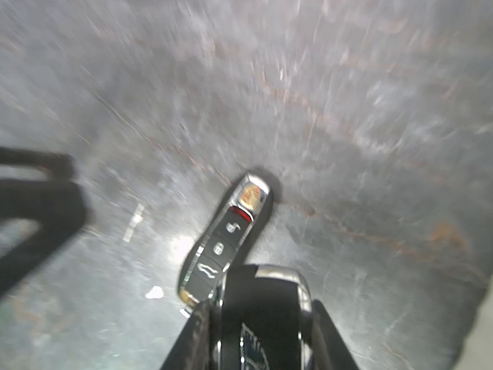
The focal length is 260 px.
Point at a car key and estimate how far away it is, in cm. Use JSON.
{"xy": [221, 249], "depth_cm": 13.9}
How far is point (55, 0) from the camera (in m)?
0.200
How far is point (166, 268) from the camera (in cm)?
16.6
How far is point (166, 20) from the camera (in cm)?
17.8
